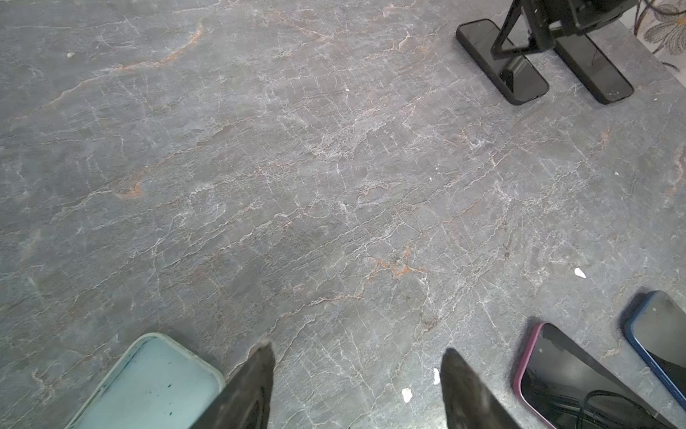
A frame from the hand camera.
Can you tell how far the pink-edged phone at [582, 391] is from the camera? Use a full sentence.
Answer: The estimated depth of the pink-edged phone at [582, 391] from the camera is 215 mm.
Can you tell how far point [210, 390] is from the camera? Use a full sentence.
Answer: The estimated depth of point [210, 390] from the camera is 199 mm.
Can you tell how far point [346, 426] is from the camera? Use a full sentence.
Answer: The estimated depth of point [346, 426] from the camera is 199 mm.
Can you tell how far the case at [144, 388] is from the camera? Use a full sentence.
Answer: The estimated depth of the case at [144, 388] from the camera is 196 mm.
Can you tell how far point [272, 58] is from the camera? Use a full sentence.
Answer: The estimated depth of point [272, 58] from the camera is 330 mm.
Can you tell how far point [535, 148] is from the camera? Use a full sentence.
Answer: The estimated depth of point [535, 148] from the camera is 322 mm.
